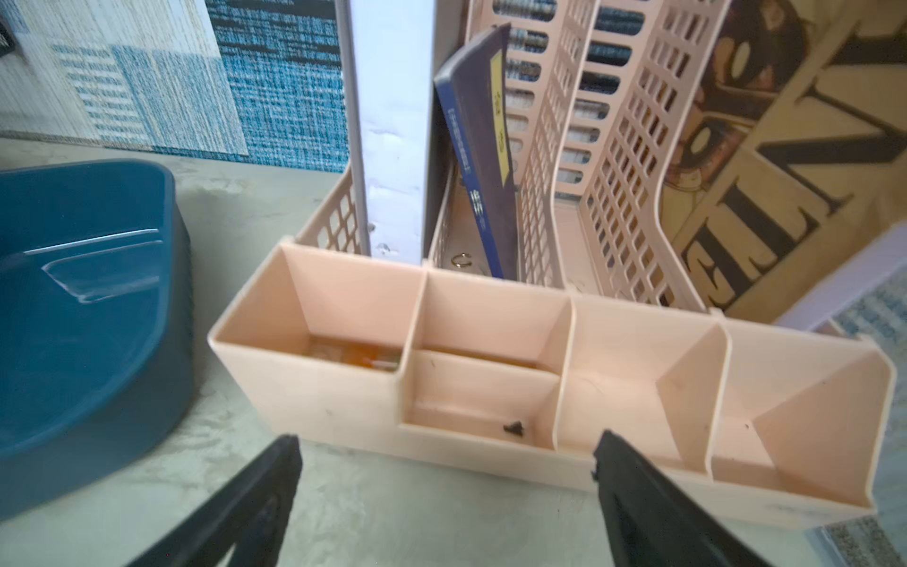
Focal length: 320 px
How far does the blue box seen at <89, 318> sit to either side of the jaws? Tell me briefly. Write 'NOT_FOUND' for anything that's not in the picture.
About 274 millimeters left, I think.
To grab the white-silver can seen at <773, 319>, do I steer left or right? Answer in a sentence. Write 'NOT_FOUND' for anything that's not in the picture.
NOT_FOUND
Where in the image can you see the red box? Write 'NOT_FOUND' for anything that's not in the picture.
NOT_FOUND
